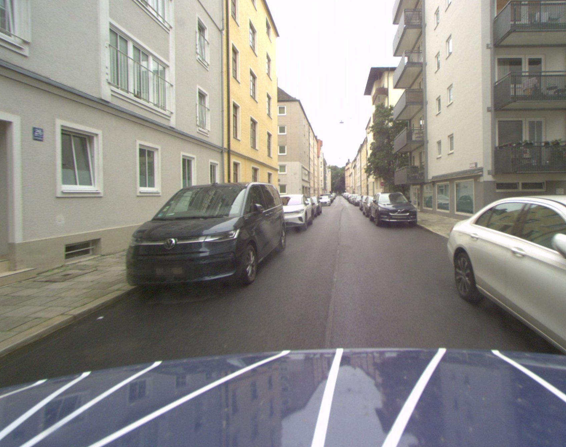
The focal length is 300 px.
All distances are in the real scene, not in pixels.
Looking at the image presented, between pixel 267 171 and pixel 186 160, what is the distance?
1239 cm

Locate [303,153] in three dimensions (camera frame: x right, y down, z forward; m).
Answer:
(3.49, -10.76, 45.99)

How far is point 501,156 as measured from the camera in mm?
10753

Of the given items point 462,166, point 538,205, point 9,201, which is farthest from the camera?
point 462,166

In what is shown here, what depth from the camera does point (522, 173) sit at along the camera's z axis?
394 inches

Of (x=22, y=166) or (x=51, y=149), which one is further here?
(x=51, y=149)

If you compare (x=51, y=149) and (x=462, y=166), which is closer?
(x=51, y=149)

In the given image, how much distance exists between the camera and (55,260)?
721cm

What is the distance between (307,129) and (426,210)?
112 ft

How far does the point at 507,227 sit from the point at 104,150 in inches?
349

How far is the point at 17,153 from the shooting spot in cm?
639

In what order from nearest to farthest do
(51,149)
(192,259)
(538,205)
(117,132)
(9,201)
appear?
(192,259) < (9,201) < (51,149) < (117,132) < (538,205)

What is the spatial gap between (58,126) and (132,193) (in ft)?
8.40

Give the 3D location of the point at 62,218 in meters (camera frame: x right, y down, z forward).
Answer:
(-4.47, -0.16, 7.37)

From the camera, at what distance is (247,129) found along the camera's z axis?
750 inches

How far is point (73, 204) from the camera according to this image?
7.57 metres

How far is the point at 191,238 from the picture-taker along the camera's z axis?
5075mm

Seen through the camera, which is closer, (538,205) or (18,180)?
(18,180)

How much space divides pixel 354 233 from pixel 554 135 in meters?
9.69

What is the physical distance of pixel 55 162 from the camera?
7.05 m

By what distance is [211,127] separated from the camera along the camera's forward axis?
14208 mm

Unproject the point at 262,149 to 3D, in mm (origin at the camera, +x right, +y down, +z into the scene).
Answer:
(-1335, -5473, 22729)

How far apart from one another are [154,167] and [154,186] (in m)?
0.60
